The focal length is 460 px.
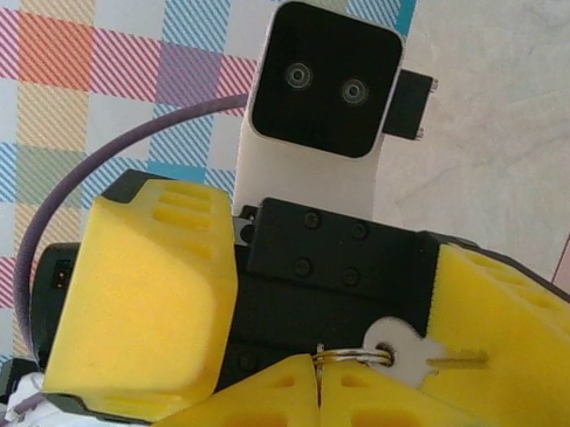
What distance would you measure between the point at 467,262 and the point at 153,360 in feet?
0.278

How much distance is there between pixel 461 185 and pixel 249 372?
440 millimetres

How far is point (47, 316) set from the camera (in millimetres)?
194

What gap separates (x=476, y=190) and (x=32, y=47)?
23.09 inches

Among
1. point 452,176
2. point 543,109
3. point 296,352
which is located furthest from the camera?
point 452,176

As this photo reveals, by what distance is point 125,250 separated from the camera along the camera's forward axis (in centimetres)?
6.9

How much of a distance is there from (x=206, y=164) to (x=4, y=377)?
16.01 inches

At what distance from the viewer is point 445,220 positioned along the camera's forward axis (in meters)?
0.534

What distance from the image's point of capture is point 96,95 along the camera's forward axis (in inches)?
25.72

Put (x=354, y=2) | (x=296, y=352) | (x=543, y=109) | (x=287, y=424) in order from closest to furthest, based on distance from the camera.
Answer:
(x=287, y=424) → (x=296, y=352) → (x=543, y=109) → (x=354, y=2)

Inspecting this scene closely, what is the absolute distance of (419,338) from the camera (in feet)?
0.429

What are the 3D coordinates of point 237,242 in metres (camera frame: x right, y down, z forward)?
(-0.015, 0.009, 0.147)

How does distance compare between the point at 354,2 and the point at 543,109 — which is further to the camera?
the point at 354,2

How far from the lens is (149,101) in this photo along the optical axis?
673 mm

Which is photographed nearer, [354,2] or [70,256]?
[70,256]

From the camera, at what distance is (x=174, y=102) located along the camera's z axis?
68.2 centimetres

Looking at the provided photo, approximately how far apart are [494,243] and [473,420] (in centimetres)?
43.2

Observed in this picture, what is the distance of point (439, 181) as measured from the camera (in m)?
0.551

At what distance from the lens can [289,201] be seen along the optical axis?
0.154 m

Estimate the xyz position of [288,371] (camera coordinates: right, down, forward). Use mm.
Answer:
(1, 29, 84)

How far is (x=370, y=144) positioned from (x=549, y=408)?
0.312 ft

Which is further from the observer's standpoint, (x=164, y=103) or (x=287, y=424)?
(x=164, y=103)

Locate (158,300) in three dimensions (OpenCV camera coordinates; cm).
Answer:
(-1.7, 1.2, 6.5)
